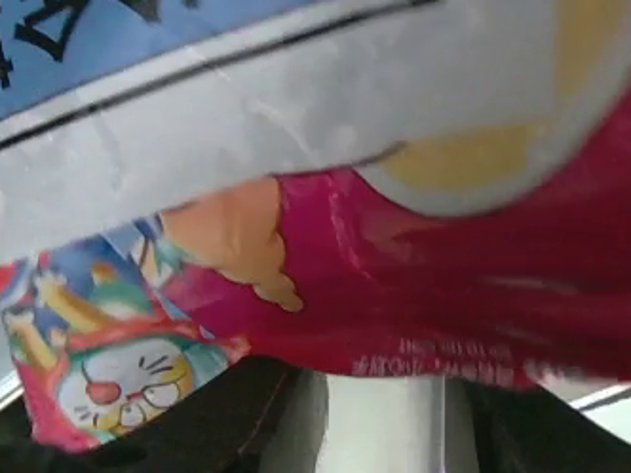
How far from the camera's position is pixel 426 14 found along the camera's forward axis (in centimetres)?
8.6

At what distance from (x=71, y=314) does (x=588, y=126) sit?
3.07 inches

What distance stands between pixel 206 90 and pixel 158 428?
42mm

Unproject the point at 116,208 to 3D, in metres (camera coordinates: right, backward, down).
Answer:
(-0.027, -0.104, -0.004)

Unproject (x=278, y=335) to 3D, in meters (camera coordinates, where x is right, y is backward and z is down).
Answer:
(-0.005, -0.103, 0.014)

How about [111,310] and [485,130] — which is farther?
[111,310]

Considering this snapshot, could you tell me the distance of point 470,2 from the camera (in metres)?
0.086

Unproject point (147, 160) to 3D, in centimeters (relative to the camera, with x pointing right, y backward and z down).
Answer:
(-2.2, -10.1, -1.0)

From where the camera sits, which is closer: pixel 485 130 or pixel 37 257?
pixel 485 130

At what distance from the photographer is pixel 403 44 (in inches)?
3.43

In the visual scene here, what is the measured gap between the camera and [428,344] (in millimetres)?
96

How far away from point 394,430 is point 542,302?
0.045 m

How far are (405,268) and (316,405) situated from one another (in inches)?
1.26

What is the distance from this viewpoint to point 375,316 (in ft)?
0.316

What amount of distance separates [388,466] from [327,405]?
0.57 inches

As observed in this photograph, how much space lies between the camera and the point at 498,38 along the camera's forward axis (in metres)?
0.086

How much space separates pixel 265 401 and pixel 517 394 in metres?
0.031

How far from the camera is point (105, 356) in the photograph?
0.380 feet

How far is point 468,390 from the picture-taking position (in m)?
0.097

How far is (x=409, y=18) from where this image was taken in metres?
0.087
